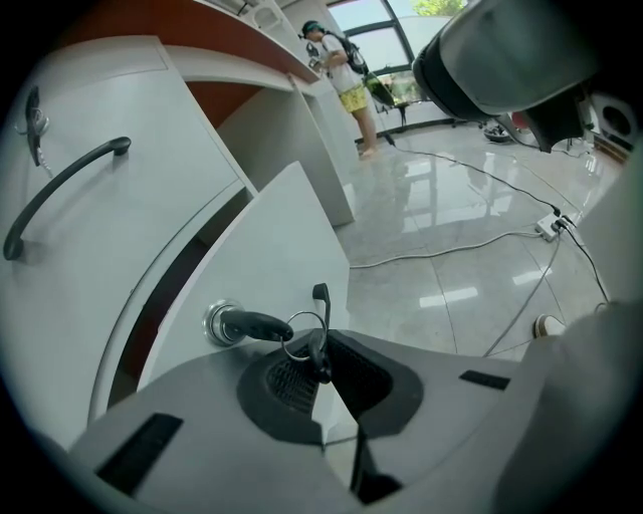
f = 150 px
1. i need the depth for pixel column 385, row 320
Answer in cm.
41.5 cm
2. Roughly how much farther back than pixel column 308, row 156 is pixel column 402, row 162 (cm)?
53.8 cm
3. From pixel column 402, row 162, how far is pixel column 394, row 146 (cm)?
69.3 cm
4. how far away is pixel column 378, row 152 from pixel column 371, row 278
Answer in cm.
173.7 cm
